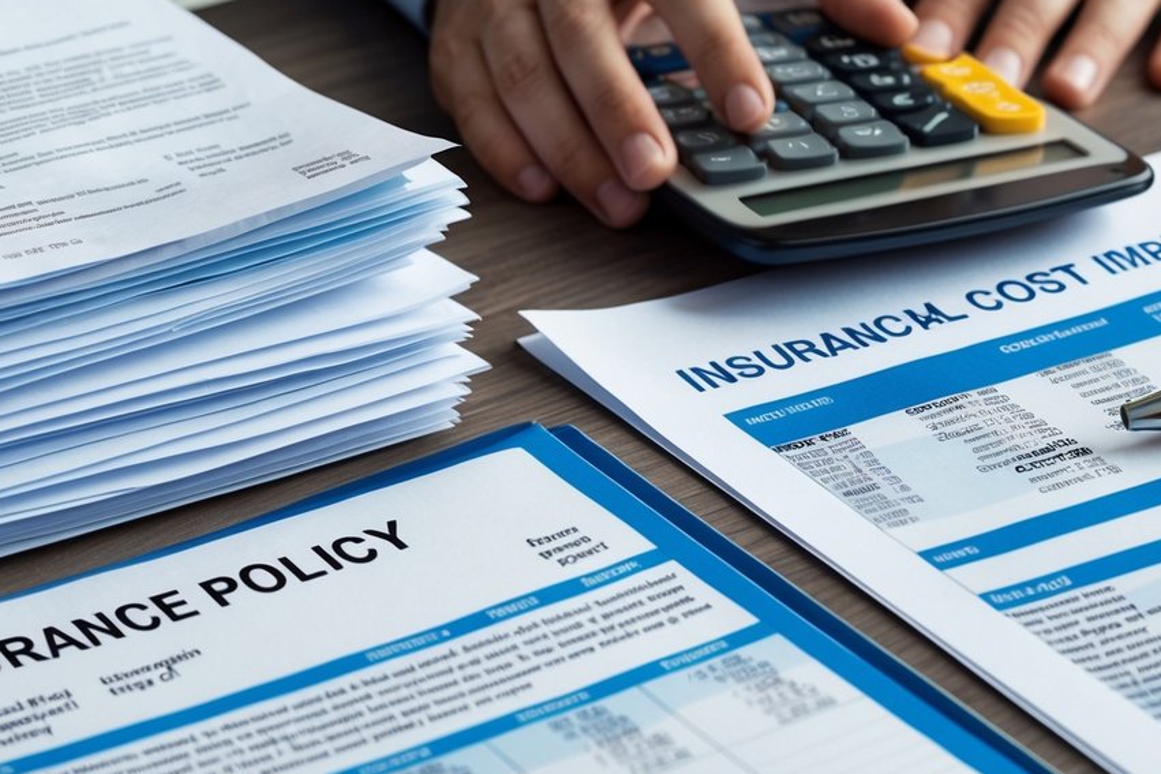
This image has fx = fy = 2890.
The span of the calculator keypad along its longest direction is 10.7 cm.
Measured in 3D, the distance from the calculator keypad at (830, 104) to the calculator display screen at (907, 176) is 3.7 cm.
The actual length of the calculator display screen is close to 9.2 cm.
